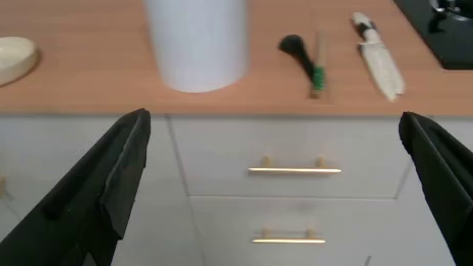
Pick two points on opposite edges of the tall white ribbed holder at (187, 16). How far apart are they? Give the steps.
Physical size: about 12.8 cm
Edges: (148, 21), (246, 10)
Apparent size = sqrt((246 - 148)^2 + (21 - 10)^2) = 99 px
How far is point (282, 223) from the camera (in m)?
0.67
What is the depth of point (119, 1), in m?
0.75
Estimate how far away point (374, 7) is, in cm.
66.9
